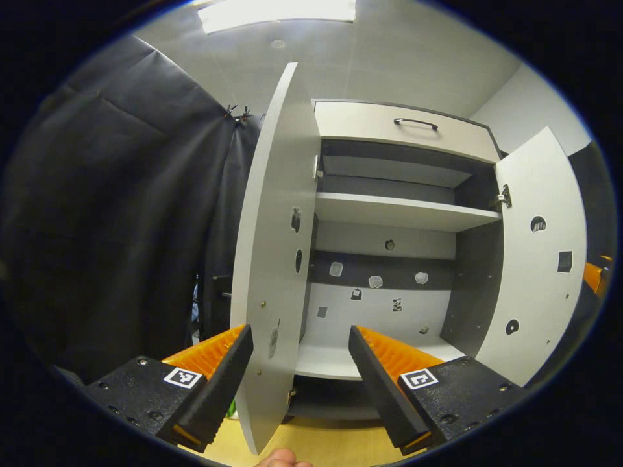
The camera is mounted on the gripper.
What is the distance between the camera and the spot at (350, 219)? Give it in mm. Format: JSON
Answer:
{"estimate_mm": 614}
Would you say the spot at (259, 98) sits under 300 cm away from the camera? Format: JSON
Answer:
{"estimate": true}
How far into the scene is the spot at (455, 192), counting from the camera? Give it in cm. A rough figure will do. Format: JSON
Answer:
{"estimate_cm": 60}
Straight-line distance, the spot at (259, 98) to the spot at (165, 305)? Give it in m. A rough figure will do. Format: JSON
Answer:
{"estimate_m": 1.94}
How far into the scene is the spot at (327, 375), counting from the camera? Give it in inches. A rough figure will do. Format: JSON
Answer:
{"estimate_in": 14}
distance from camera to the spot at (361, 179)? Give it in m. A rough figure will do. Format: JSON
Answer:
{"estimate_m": 0.69}
